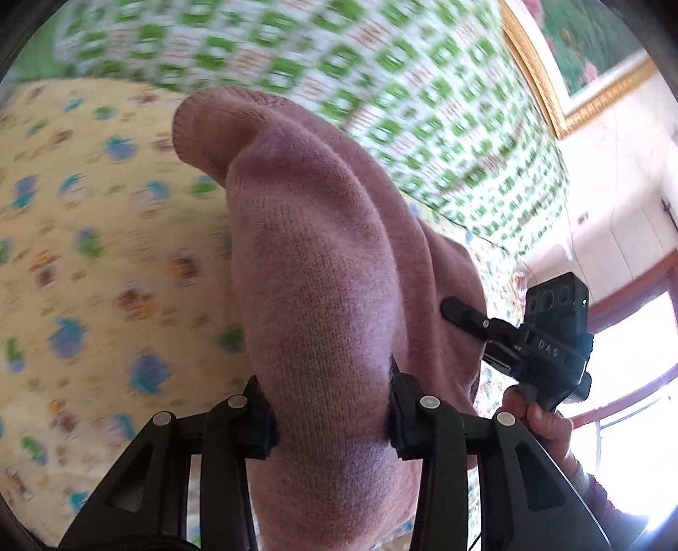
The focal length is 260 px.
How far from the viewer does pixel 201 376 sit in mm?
179

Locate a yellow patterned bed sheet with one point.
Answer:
(84, 254)

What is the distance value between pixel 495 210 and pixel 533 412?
21.44 inches

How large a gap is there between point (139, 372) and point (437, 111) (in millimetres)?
454

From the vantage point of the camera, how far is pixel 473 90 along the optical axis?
0.26 metres

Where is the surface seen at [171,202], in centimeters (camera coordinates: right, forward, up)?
(-14.7, 19.5, 7.3)

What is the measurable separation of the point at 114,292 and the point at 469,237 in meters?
0.66

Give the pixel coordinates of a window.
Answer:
[635,360]

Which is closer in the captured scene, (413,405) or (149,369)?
(413,405)

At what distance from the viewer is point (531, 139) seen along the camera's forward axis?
0.36 metres

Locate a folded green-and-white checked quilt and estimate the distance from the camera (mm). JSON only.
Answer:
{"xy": [381, 84], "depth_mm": 249}

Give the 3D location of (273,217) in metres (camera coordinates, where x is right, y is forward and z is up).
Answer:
(-0.021, 0.088, 0.023)

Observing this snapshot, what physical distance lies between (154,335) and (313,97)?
302 mm

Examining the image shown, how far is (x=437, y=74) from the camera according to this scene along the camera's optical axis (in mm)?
238

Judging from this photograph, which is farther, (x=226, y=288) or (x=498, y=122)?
(x=498, y=122)

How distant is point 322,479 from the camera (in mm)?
71

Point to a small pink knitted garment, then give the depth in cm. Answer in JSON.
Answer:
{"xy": [322, 262], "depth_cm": 8.5}

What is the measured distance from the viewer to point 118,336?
147 mm

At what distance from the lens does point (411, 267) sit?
135 mm

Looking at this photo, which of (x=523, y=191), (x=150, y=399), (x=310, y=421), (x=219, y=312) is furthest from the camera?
(x=523, y=191)

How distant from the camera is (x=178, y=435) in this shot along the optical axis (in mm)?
62
